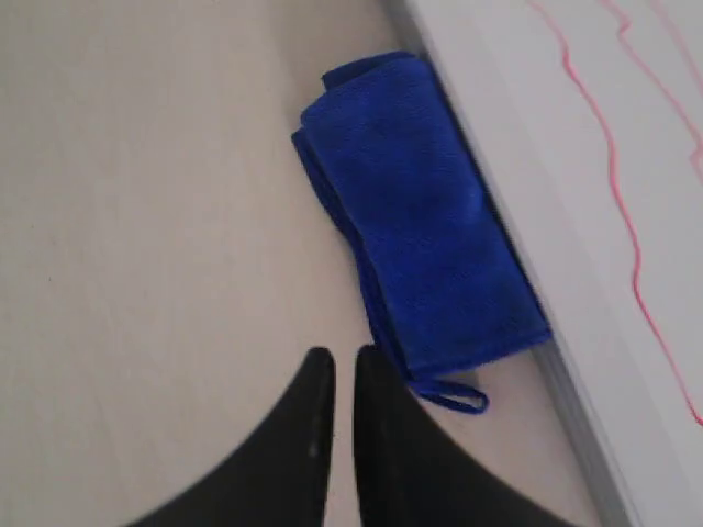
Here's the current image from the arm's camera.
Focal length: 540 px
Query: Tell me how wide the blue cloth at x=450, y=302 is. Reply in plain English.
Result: The estimated width of the blue cloth at x=450, y=302 is 7 cm.
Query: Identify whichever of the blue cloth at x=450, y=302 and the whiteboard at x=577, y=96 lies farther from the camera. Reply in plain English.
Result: Given the blue cloth at x=450, y=302 and the whiteboard at x=577, y=96, the farther one from the lens is the whiteboard.
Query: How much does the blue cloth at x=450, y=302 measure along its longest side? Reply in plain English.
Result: Taking its longest dimension, the blue cloth at x=450, y=302 measures about 15 cm.
